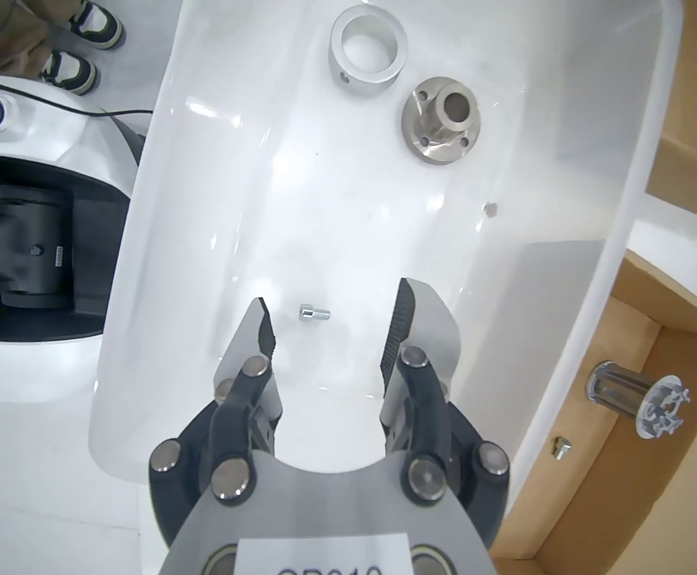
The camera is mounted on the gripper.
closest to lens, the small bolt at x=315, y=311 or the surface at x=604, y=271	the surface at x=604, y=271
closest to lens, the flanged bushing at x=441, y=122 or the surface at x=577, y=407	the flanged bushing at x=441, y=122
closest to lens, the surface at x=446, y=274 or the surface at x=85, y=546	the surface at x=446, y=274
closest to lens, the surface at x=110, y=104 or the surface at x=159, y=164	the surface at x=159, y=164
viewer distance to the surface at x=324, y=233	7.6 inches
